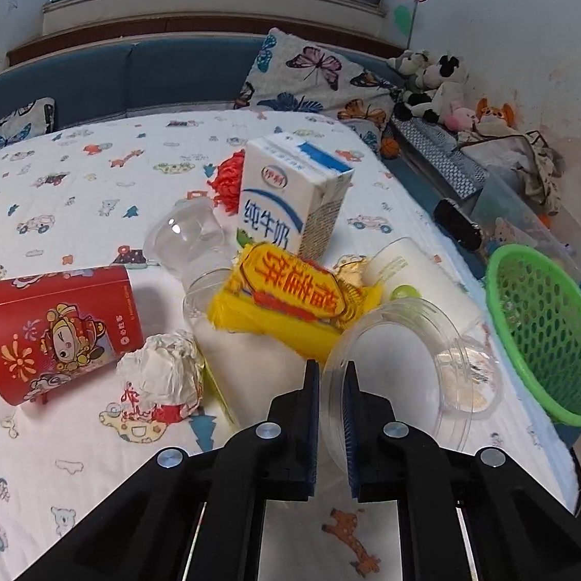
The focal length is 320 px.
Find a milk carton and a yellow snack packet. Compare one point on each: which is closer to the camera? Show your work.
Milk carton: pixel (294, 185), depth ≈ 18.1 cm
Yellow snack packet: pixel (276, 294), depth ≈ 16.0 cm
Comparison: 16.0 < 18.1
Closer: yellow snack packet
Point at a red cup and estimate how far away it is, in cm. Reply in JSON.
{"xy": [79, 336], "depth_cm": 13.1}
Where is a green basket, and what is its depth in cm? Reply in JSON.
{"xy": [554, 339], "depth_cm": 42.9}
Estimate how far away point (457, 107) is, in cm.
102.8
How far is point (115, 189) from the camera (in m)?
0.28
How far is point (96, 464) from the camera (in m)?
0.13
